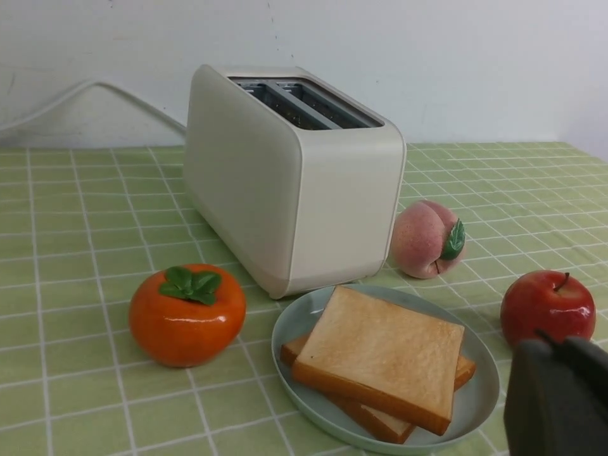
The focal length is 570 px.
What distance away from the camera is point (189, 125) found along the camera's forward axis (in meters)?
0.609

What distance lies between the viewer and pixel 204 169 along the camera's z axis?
588mm

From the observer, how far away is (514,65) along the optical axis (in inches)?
39.91

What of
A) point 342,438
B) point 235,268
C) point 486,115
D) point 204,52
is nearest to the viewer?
point 342,438

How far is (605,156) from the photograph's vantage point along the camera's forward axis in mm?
1241

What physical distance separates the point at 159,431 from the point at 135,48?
21.35 inches

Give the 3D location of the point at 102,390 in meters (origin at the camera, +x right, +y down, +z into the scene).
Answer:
(-0.141, 0.114, 0.409)

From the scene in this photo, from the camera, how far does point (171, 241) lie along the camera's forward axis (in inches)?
23.42

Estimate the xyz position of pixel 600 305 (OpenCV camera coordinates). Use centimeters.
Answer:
(32.2, 8.4, 61.0)

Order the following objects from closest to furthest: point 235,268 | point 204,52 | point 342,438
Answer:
point 342,438, point 235,268, point 204,52

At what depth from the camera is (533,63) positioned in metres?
1.029

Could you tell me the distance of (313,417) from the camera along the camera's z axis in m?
0.397

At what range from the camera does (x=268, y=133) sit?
18.50 inches

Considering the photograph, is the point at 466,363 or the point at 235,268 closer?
the point at 466,363

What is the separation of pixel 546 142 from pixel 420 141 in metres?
0.296

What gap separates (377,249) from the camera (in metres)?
0.532

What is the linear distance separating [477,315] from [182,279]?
0.292m

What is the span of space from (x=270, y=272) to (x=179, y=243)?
14.1cm

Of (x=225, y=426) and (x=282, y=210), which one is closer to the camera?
(x=225, y=426)

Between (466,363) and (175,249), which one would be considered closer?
(466,363)

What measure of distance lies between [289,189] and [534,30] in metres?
0.743

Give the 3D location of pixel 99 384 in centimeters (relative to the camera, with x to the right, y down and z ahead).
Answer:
(-14.5, 11.1, 41.3)

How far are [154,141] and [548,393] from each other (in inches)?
31.45
